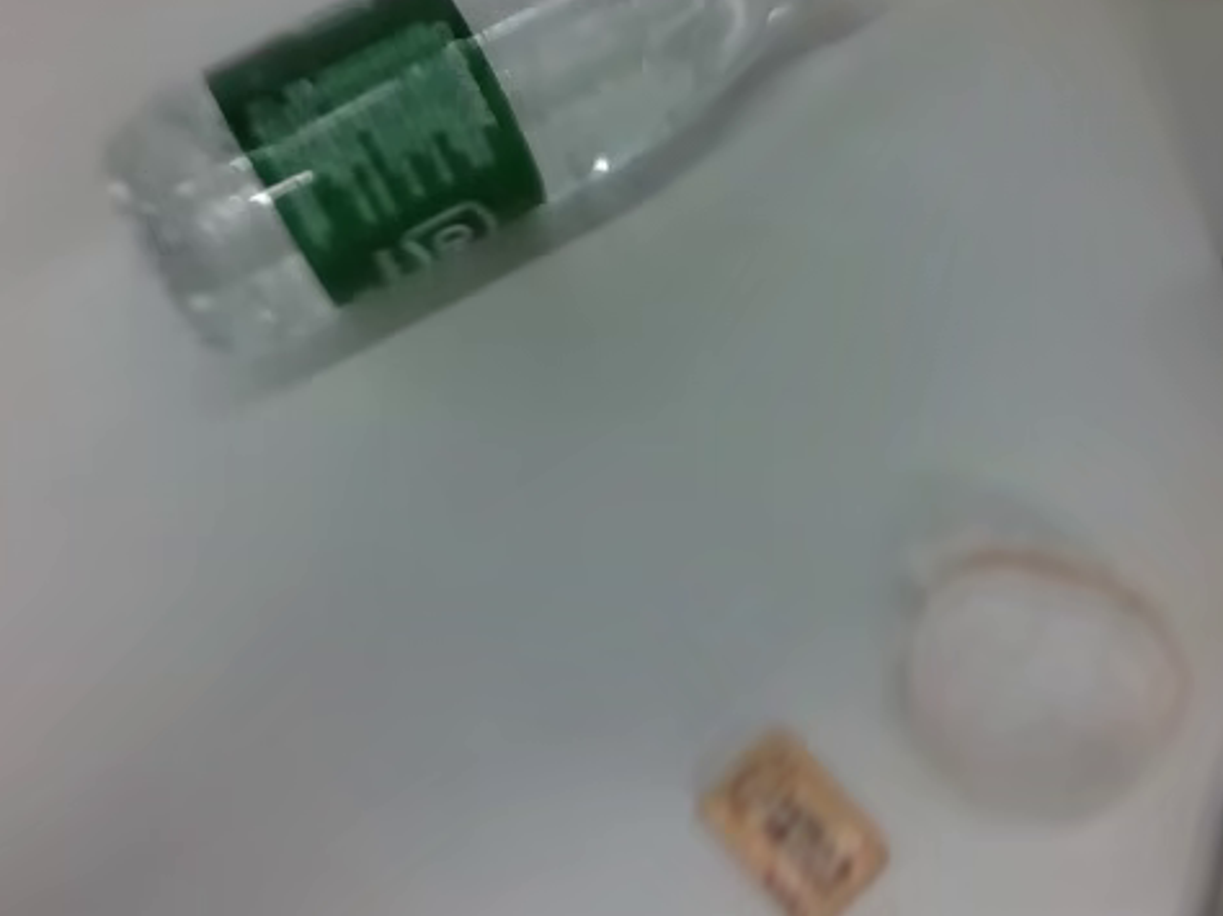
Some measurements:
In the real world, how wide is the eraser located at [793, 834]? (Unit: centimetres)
2.4 cm
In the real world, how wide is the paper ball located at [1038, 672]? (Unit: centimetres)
5.4 cm
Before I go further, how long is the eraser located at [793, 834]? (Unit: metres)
0.035 m
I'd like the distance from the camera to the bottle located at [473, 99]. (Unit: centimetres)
33.6 cm
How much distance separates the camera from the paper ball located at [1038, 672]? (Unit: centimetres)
31.3 cm
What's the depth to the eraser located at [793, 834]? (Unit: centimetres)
30.5 cm
